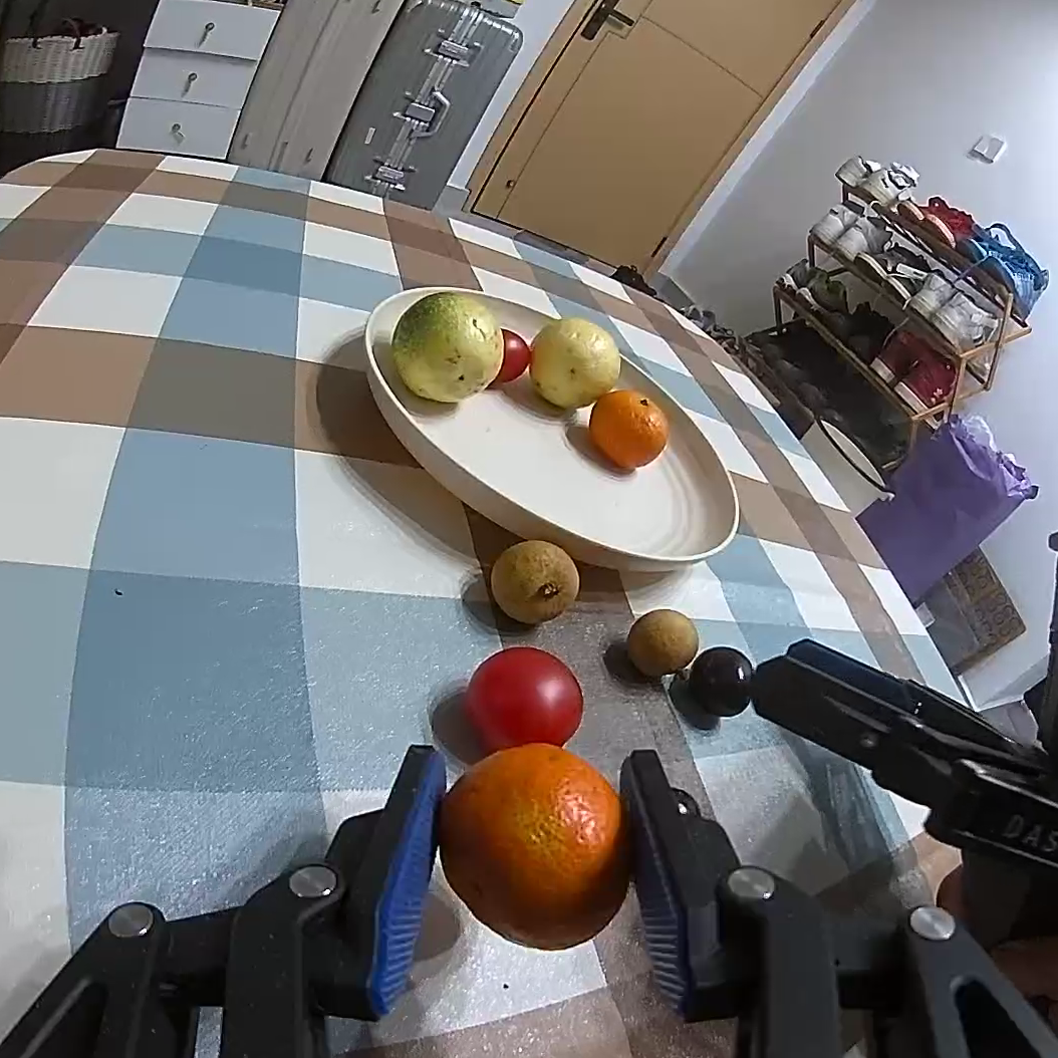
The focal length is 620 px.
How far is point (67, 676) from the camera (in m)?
0.124
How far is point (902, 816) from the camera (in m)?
0.259
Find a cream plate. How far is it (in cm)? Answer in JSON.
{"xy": [518, 458], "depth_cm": 27.2}
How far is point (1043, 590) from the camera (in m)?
1.188
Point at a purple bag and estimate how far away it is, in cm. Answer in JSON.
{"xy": [953, 485], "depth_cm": 117.4}
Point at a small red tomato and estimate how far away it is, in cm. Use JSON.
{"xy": [524, 698], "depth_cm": 16.1}
